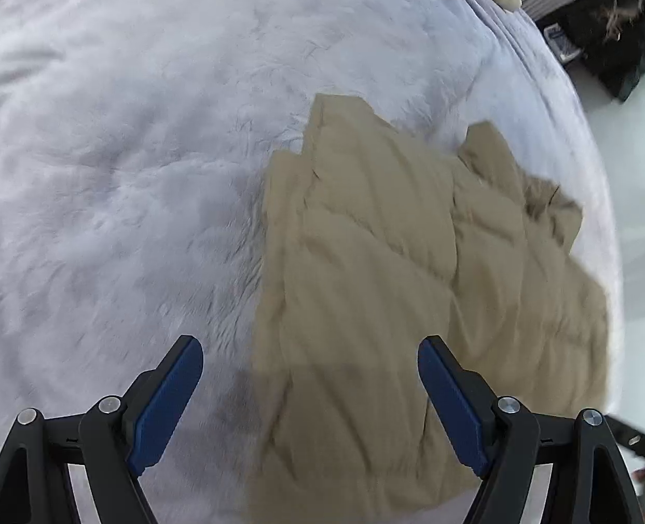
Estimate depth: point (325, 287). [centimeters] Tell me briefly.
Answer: Close to 16.4 centimeters.
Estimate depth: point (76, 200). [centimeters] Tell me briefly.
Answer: Roughly 14.7 centimeters.
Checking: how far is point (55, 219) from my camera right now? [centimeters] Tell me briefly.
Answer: 13.8 centimeters from the camera.
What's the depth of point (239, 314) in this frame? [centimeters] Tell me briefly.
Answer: Looks like 18.1 centimeters.
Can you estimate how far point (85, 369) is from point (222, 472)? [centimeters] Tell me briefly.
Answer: Close to 9.5 centimeters.
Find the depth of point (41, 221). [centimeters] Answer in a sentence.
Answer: The camera is 13.3 centimeters from point (41, 221).
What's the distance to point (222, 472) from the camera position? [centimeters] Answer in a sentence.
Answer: I'd say 14.5 centimeters.
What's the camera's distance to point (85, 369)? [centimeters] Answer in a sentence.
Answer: It's about 13.2 centimeters away.
